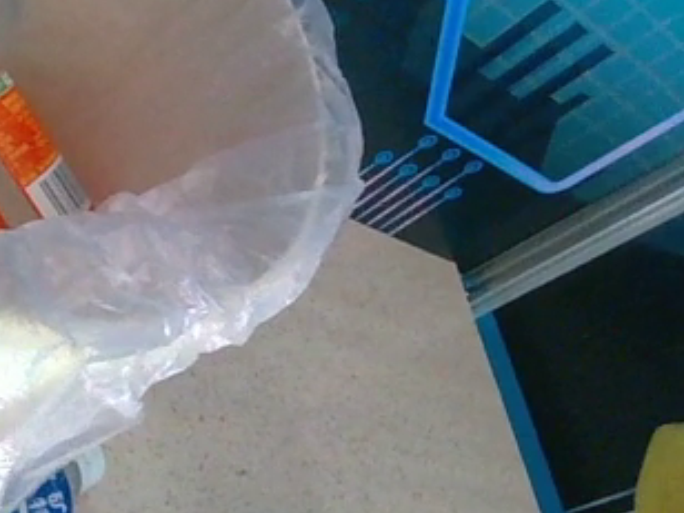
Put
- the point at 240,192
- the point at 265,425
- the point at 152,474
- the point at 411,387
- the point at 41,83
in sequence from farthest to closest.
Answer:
the point at 411,387, the point at 265,425, the point at 152,474, the point at 41,83, the point at 240,192

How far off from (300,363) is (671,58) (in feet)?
1.379

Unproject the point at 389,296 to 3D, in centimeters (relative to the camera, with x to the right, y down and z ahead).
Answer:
(4.5, 3.8, 88.8)

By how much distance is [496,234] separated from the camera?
39.18 inches

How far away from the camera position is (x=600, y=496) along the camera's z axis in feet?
3.082

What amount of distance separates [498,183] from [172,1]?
0.608 m

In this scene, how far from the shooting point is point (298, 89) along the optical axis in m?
0.299

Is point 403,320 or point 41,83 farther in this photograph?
point 403,320

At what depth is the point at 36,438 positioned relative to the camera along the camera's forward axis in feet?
0.463

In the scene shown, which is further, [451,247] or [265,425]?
[451,247]

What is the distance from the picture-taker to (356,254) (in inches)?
34.69

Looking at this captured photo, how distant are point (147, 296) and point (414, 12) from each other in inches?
21.53

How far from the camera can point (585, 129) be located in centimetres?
86.1

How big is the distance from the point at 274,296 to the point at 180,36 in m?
0.163

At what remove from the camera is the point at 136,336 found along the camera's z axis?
166mm

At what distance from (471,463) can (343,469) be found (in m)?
0.189

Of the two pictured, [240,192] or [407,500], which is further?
[407,500]

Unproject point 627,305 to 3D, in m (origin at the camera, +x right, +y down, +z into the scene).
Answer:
(0.291, 0.047, 0.966)

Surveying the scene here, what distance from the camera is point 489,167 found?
88.1 cm

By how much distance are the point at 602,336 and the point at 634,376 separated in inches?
2.00

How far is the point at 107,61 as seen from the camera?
1.187 ft

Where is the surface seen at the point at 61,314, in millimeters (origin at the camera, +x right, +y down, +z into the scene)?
(-48, 10, 144)

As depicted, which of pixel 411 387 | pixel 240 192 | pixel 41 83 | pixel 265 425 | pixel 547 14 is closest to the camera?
pixel 240 192
